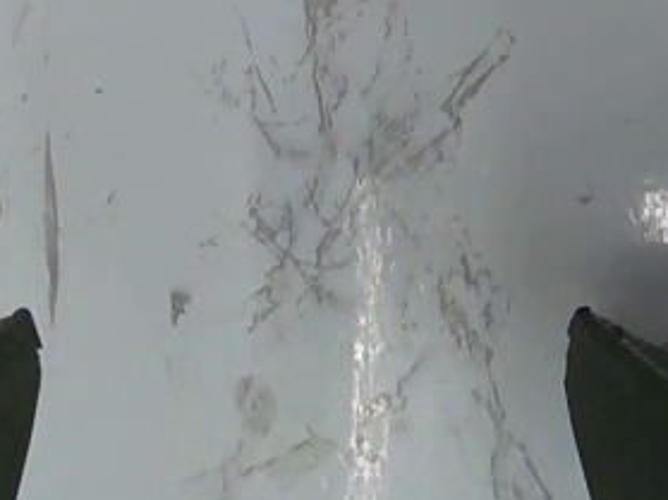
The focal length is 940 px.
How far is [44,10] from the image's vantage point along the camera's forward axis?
249mm

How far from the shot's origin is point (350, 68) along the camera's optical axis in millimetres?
181

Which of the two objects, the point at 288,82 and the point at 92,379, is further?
the point at 92,379

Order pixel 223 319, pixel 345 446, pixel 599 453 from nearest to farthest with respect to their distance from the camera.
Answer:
1. pixel 599 453
2. pixel 345 446
3. pixel 223 319

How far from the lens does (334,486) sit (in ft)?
0.64

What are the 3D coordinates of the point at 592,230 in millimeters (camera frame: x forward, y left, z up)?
(152, -42, 3)

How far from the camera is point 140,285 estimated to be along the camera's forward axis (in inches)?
9.13

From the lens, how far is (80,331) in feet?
0.82

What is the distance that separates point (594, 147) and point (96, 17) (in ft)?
0.45

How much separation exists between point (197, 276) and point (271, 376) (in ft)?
0.10

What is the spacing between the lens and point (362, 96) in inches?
7.09

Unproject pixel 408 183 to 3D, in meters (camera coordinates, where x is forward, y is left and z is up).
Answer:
(0.175, -0.014, 0.013)

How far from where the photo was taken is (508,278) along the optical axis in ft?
0.53

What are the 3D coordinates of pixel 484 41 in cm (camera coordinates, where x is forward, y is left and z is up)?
(16.1, -2.6, 3.6)

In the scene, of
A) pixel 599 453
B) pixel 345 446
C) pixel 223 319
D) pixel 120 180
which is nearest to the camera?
pixel 599 453

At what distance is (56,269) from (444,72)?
13.6cm

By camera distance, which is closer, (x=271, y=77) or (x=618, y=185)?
(x=618, y=185)

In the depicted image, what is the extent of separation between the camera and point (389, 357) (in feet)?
0.60

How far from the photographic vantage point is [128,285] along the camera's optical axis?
0.770 feet

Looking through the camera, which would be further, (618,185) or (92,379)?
(92,379)

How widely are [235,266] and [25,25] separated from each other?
0.341 ft

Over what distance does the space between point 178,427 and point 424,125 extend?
0.10m

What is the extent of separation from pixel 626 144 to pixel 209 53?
99 millimetres
